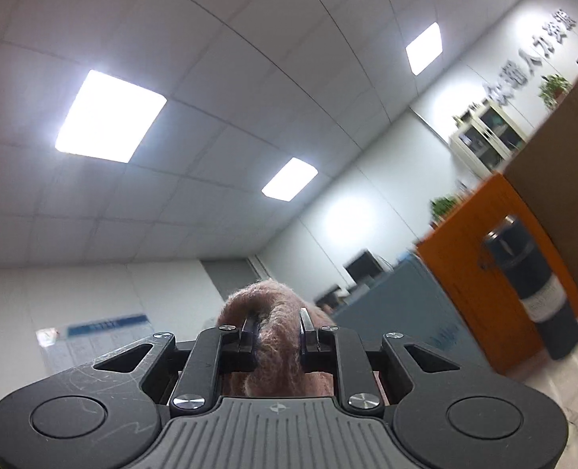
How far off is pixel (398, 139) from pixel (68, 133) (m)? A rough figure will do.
3.78 m

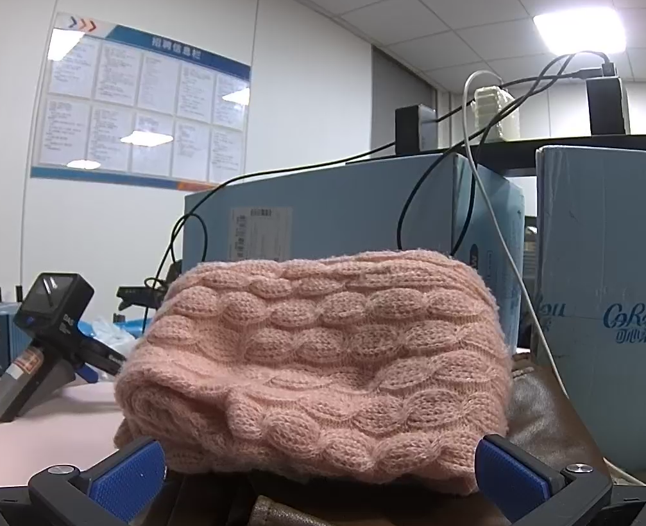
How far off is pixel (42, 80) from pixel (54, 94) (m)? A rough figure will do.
0.09 m

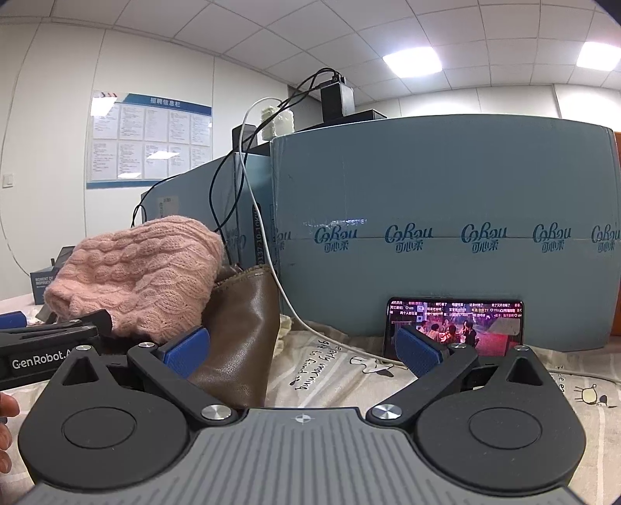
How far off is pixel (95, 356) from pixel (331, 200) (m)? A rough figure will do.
0.30 m

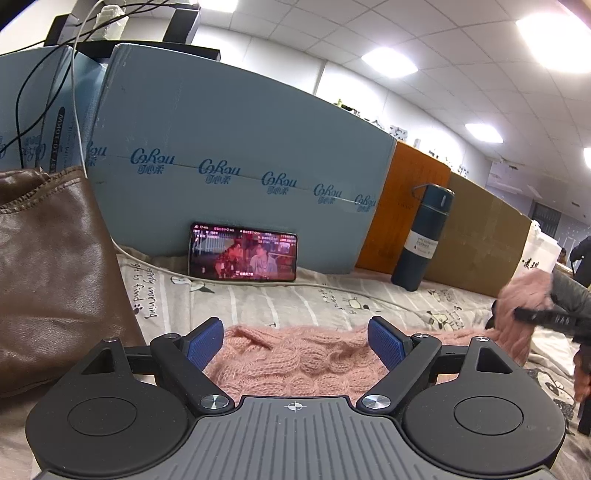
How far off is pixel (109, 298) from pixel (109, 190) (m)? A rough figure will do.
0.17 m

